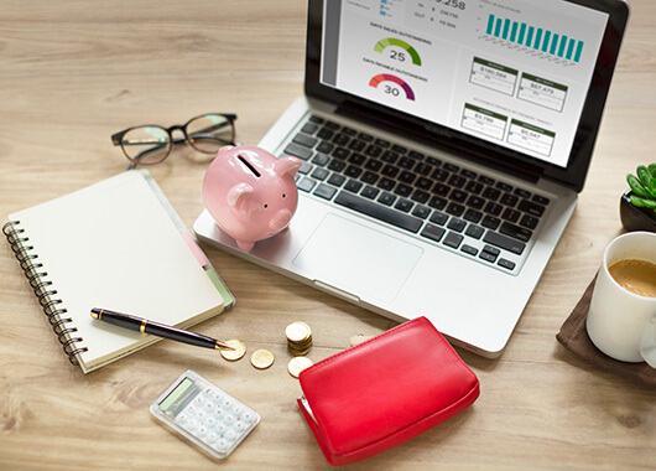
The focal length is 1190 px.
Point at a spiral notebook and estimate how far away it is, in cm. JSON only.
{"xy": [114, 264], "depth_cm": 107.8}
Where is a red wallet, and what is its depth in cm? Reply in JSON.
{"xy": [385, 392], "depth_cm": 97.3}
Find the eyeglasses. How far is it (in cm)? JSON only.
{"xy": [164, 138], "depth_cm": 118.3}
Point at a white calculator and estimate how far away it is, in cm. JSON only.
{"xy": [204, 414], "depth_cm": 99.5}
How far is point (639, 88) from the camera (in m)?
1.229
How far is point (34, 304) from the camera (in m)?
1.070
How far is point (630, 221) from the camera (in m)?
1.090
